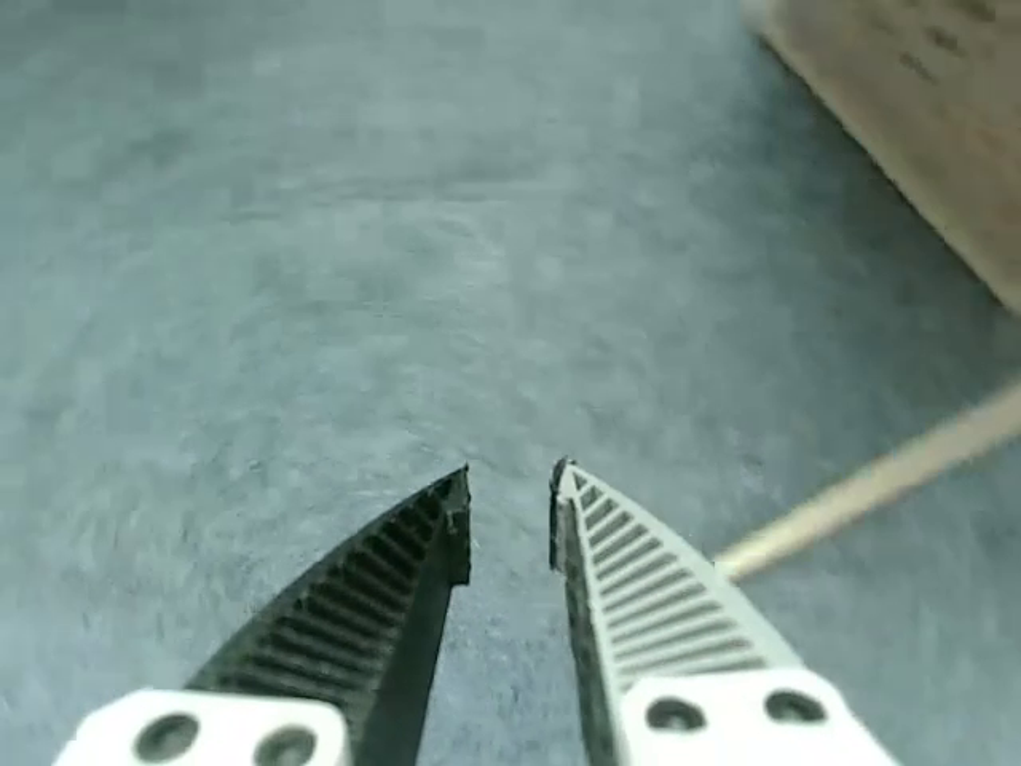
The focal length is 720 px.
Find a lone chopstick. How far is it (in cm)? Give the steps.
Pixel: (878, 479)
Endpoints: (865, 467), (886, 503)
Size in the image = sqrt((886 - 865)**2 + (503 - 467)**2) = 42 px
Actual size ~ 1.2 cm
Distance from the camera = focal length * actual size / size in the image = 720 * 1.2 / 42 = 20.6 cm
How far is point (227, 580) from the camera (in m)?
0.271
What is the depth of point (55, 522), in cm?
29.0
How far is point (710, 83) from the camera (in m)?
0.217
